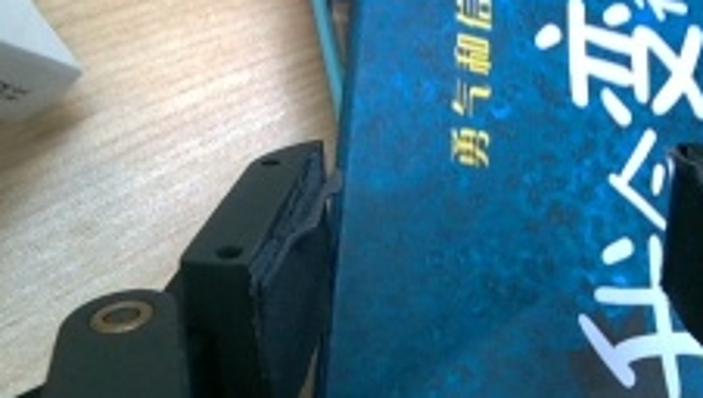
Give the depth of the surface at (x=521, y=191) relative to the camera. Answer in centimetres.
10.5
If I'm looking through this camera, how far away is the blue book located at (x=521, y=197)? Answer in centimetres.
10.5
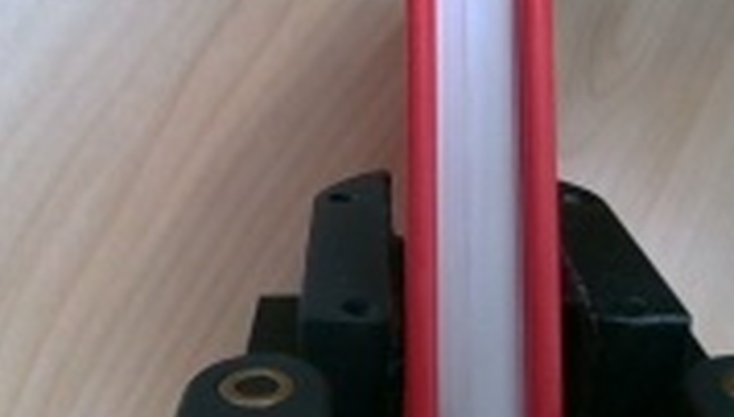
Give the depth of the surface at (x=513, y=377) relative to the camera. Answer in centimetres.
8.0
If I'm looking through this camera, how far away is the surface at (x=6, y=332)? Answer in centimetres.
25.4
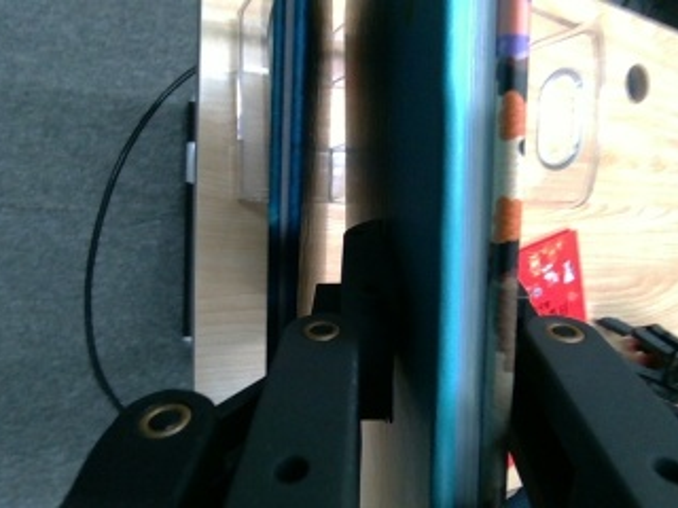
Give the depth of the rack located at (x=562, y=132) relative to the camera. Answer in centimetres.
36.2
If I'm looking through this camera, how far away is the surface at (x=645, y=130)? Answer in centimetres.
59.8
